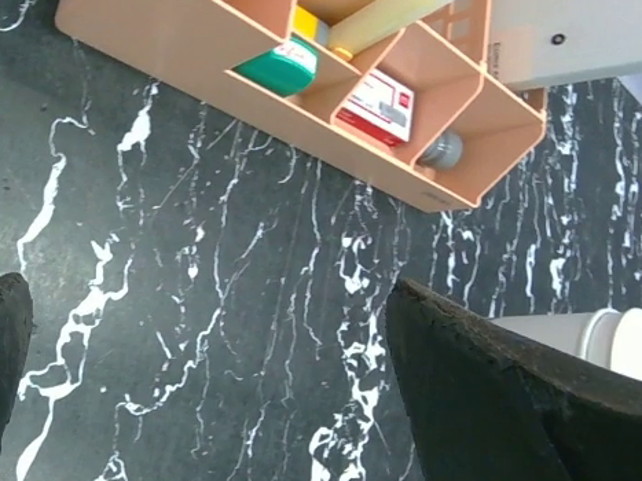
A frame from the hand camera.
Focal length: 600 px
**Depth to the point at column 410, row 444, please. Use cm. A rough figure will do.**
47 cm

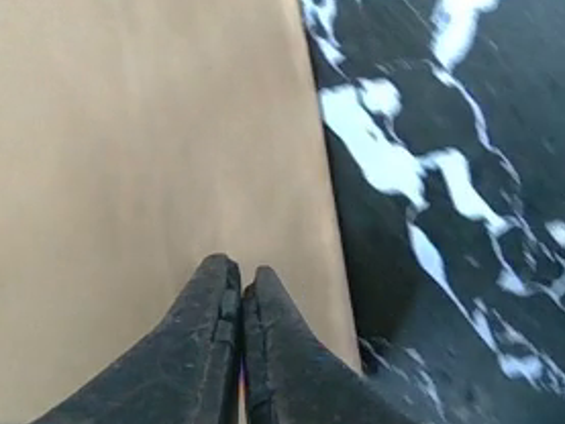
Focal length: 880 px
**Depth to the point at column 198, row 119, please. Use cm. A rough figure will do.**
19 cm

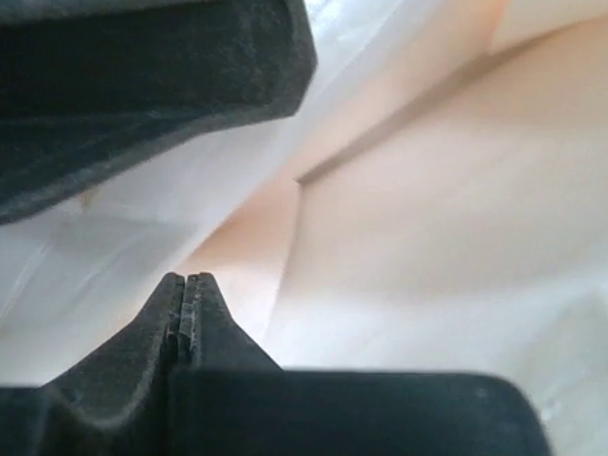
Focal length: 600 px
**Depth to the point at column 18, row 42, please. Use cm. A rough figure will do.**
6 cm

